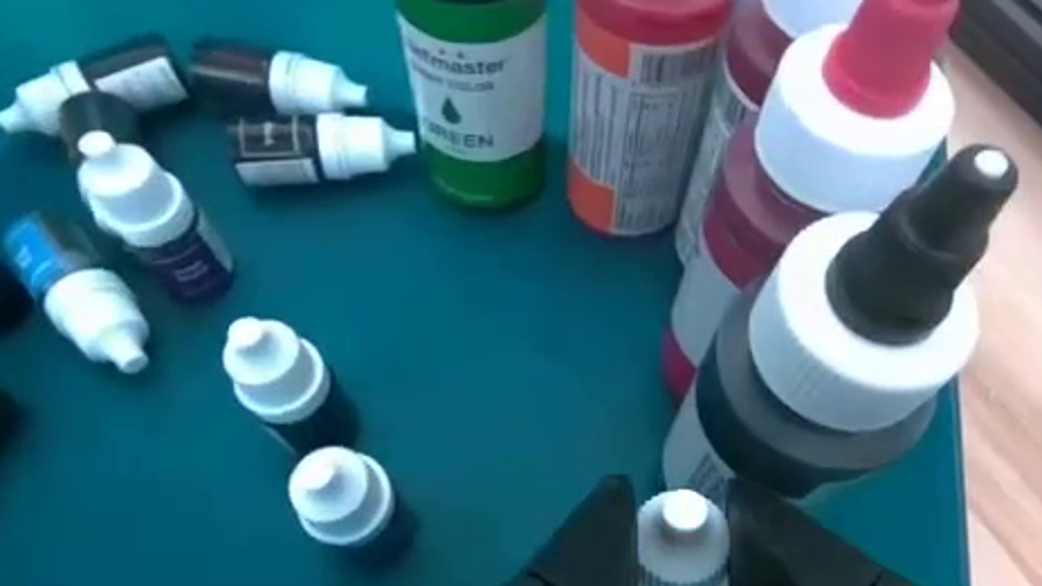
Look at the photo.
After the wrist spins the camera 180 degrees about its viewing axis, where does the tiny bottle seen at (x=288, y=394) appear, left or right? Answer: right
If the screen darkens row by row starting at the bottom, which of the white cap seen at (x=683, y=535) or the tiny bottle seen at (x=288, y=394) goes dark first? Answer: the white cap
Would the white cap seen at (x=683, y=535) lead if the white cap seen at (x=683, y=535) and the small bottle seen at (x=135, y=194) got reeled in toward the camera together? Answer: yes
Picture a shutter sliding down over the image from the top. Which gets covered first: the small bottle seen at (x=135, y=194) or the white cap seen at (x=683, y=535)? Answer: the small bottle
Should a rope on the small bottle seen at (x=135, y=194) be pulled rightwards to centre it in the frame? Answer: yes
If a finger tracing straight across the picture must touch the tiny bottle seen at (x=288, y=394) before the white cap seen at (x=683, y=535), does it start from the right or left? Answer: left
